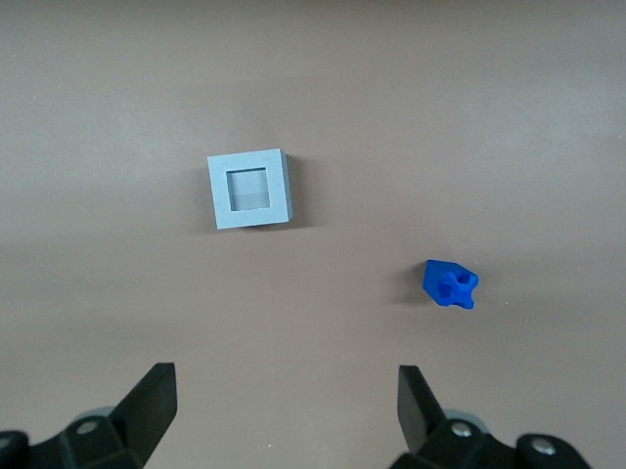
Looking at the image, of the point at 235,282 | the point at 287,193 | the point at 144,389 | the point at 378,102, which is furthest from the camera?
the point at 235,282

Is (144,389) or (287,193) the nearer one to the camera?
(144,389)

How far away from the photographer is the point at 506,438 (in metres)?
0.595

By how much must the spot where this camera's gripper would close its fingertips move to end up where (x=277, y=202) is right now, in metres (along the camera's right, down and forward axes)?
(-0.040, -0.094, 0.314)

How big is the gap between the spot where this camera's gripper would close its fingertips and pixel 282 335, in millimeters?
431

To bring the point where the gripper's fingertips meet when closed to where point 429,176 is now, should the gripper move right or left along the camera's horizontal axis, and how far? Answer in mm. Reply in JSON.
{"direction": "right", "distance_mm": 171}

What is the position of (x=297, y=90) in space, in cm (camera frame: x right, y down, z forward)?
(-2.7, -20.2, 52.3)

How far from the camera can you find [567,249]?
55.3cm

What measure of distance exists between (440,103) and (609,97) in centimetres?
23.8

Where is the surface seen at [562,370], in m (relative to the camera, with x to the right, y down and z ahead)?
(0.381, 0.211, 0.579)

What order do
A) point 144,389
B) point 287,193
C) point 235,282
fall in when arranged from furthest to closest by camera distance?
point 235,282 > point 287,193 > point 144,389

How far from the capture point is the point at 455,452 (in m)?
0.086

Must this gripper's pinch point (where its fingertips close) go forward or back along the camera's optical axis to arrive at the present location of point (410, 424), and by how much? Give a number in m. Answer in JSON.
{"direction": "back", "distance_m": 0.035}

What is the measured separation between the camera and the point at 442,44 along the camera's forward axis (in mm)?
515

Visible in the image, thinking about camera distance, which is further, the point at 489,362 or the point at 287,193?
the point at 489,362

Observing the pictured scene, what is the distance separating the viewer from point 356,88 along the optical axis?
0.523 metres

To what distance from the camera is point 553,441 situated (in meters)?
0.088

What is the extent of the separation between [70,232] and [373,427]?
54.9 centimetres

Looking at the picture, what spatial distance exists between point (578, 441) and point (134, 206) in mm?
778

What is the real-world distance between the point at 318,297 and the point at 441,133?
0.971 ft

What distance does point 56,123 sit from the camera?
530 millimetres

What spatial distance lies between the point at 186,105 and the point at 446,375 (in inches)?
21.95

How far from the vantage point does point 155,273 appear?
55.9 centimetres

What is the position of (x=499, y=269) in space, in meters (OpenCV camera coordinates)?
(0.270, 0.051, 0.557)

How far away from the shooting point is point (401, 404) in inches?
5.12

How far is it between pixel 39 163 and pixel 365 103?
0.474m
